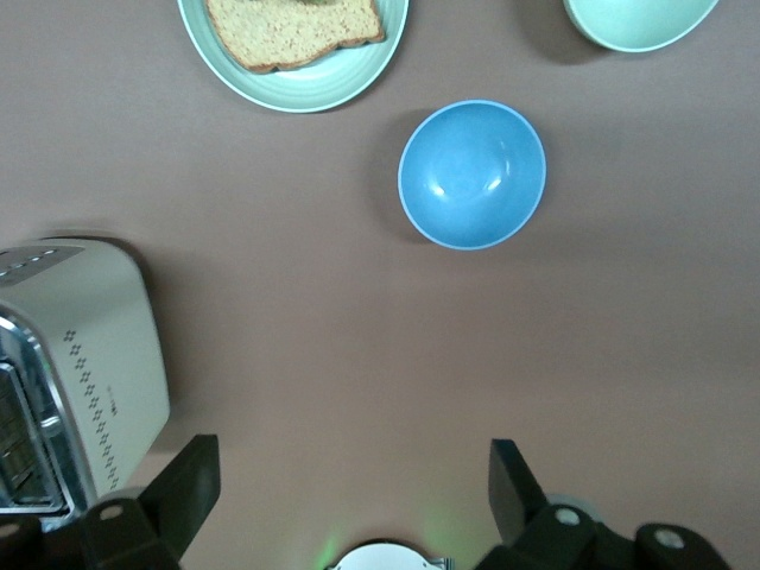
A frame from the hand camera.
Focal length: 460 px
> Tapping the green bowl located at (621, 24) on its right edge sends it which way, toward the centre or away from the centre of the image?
toward the centre
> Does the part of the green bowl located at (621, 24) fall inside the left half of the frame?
no
